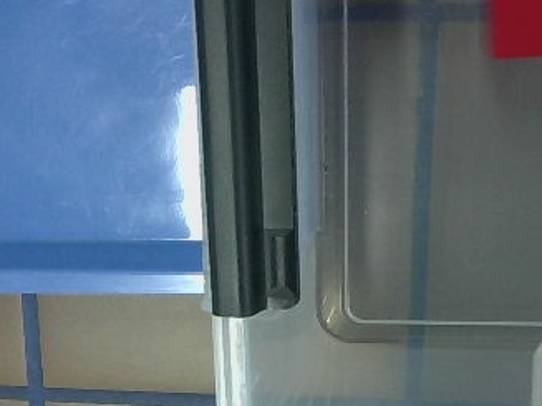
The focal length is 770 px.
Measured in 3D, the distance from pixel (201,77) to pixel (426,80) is 20cm.
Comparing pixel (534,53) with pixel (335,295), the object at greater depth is pixel (335,295).
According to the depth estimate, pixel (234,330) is 29cm from the camera.
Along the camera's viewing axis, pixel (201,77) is 27cm out.
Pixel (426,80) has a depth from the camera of 43cm.
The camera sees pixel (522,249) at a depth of 44cm.
